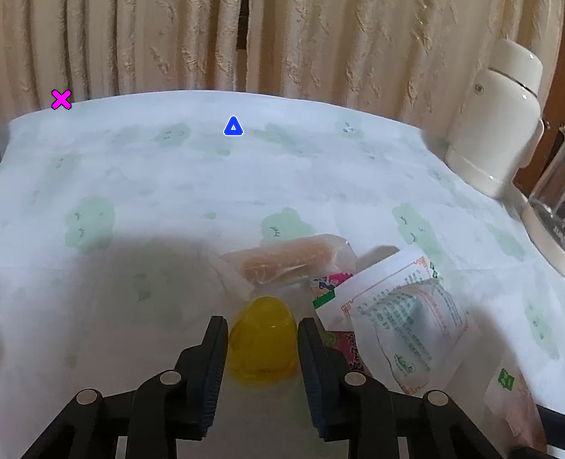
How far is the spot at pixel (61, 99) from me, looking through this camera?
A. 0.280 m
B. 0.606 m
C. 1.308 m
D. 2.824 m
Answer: B
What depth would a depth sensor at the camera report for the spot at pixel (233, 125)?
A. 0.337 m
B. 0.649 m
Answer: A
